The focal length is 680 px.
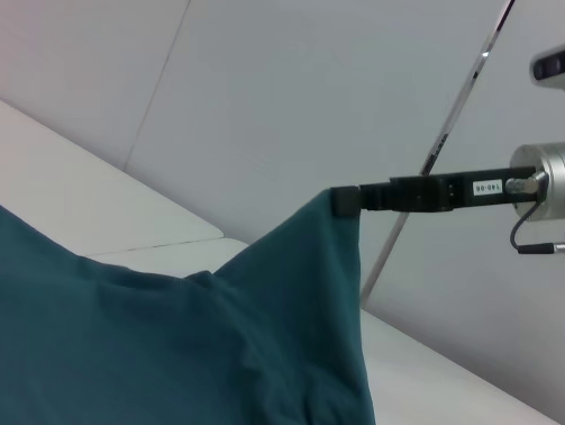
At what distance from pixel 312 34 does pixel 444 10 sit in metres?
0.157

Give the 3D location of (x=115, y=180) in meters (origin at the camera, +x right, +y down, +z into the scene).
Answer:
(-0.217, -0.042, 0.886)

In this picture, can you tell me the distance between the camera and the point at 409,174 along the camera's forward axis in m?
0.806

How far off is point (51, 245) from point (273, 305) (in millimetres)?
200

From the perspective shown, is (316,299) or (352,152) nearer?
(316,299)

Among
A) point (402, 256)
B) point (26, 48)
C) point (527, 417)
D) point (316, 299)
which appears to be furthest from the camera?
point (26, 48)

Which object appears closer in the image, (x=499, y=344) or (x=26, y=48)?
(x=499, y=344)

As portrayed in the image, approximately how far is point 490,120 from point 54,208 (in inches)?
18.83

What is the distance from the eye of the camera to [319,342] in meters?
0.488

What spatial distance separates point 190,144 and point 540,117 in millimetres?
434

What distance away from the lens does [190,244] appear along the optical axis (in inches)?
30.31

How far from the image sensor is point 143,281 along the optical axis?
0.550 m

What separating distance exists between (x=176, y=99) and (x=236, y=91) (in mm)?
89

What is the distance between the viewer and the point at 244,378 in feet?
1.528

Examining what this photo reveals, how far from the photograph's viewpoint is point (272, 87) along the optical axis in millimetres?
862

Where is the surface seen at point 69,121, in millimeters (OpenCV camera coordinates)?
(-307, -130, 983)

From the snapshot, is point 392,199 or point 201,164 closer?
point 392,199

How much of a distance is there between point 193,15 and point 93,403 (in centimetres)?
62.1

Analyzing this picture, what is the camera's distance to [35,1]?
989 mm

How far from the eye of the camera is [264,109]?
868 millimetres

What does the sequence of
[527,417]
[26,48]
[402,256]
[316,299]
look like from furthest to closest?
[26,48]
[402,256]
[527,417]
[316,299]

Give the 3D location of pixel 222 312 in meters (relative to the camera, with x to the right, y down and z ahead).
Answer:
(-0.043, 0.073, 0.500)

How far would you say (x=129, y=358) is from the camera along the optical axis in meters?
0.452
